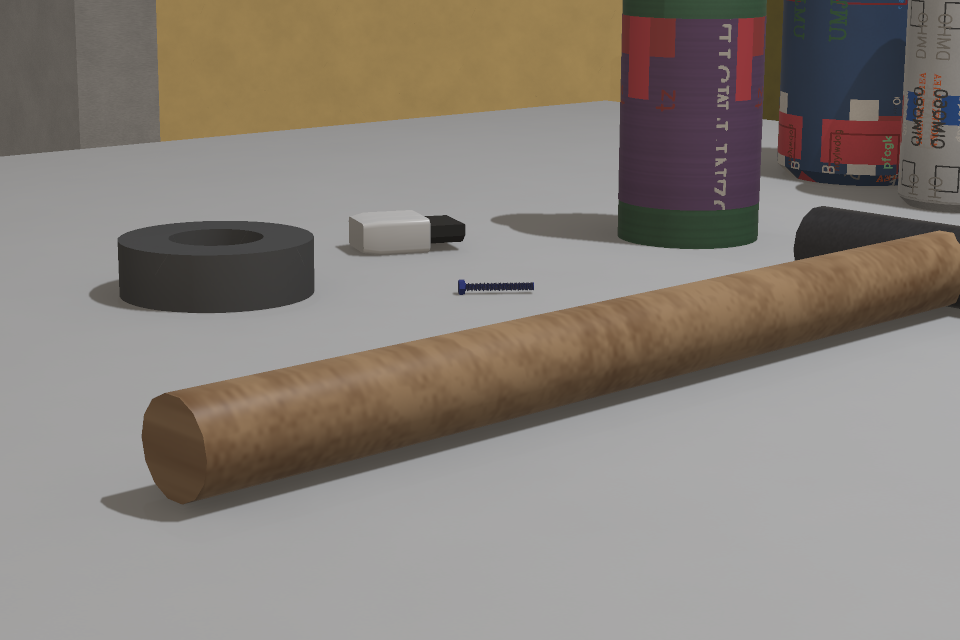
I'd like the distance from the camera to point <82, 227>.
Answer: Around 76.1 cm
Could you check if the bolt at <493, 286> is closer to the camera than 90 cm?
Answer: Yes
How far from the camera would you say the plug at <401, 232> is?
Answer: Around 70.4 cm
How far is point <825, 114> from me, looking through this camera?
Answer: Around 87.5 cm
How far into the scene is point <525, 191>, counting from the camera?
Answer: Around 85.9 cm
